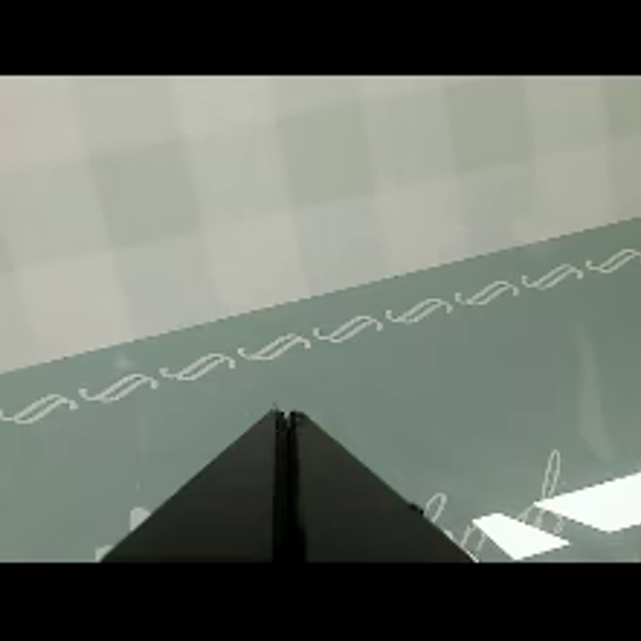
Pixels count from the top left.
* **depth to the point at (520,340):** 33.9 cm
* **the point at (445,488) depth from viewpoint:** 34.1 cm
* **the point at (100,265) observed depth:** 28.7 cm
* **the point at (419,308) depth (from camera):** 32.4 cm
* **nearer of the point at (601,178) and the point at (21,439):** the point at (21,439)
